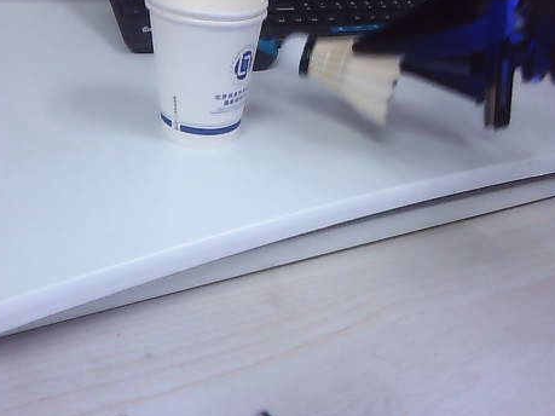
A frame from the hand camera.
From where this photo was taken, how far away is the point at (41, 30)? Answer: I'd estimate 0.485 m.
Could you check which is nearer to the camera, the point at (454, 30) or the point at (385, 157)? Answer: Closer: the point at (454, 30)
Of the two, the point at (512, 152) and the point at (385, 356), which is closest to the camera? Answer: Going with the point at (385, 356).
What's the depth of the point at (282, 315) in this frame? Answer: Looks like 0.319 m.
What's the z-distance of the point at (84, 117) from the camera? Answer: Depth: 0.365 m.
